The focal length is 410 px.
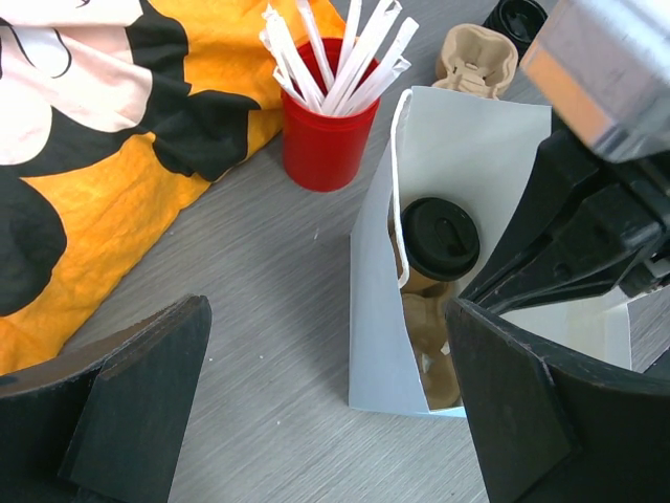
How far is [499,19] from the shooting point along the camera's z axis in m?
0.592

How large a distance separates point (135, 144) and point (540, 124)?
35.0 centimetres

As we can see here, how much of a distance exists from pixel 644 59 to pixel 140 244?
1.530 ft

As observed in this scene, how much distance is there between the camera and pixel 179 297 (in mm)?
478

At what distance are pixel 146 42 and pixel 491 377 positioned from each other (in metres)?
0.396

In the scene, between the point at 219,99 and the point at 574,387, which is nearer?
the point at 574,387

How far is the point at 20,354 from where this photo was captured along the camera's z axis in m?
0.386

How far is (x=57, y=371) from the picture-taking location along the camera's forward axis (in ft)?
0.258

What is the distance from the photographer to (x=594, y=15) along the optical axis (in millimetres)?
95

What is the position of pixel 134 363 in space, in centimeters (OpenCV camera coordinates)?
(-4.6, 2.5, 9.2)

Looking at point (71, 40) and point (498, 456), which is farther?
point (71, 40)

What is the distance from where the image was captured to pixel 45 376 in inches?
2.96

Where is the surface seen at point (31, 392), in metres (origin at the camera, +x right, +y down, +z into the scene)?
(-0.047, 0.021, 0.063)

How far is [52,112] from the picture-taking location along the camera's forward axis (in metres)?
0.344

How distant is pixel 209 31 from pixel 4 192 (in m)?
0.225

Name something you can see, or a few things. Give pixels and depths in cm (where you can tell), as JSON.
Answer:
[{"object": "takeout coffee", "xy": [440, 239], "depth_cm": 39.4}, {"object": "brown pulp tray", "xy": [431, 362], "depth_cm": 46.7}, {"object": "desk", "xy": [262, 314], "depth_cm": 48.2}, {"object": "white paper bag", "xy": [369, 314]}]

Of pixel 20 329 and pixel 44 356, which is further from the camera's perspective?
pixel 44 356

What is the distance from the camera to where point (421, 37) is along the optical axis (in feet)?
2.143
